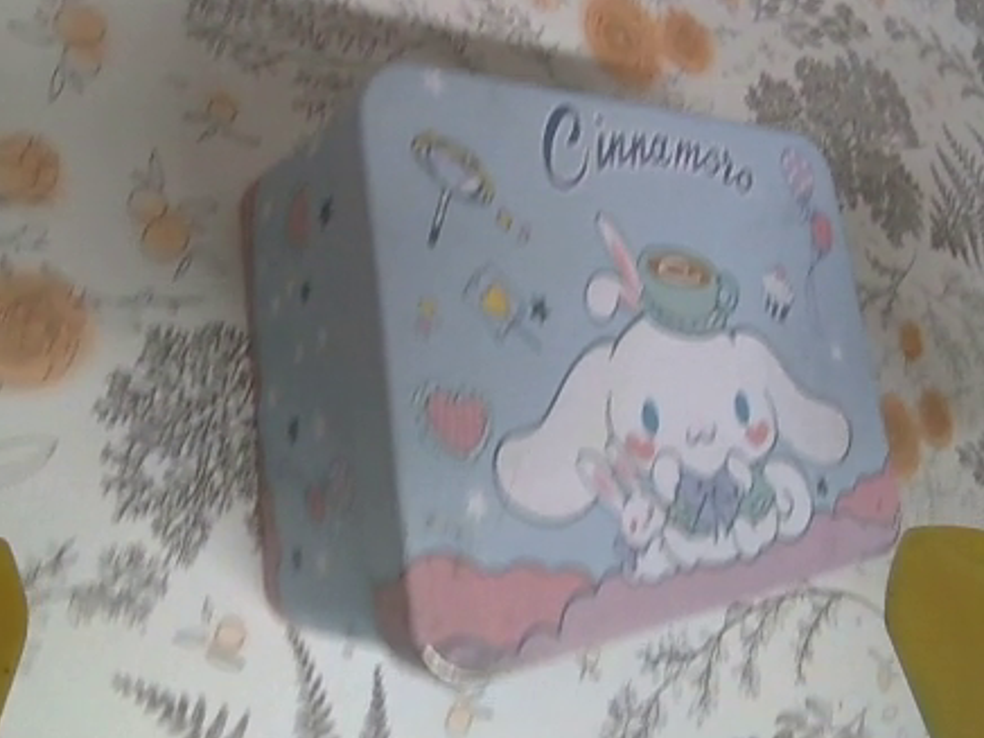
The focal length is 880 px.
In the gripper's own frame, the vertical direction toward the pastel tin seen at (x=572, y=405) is down.
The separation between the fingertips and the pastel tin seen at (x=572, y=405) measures 108 millimeters.
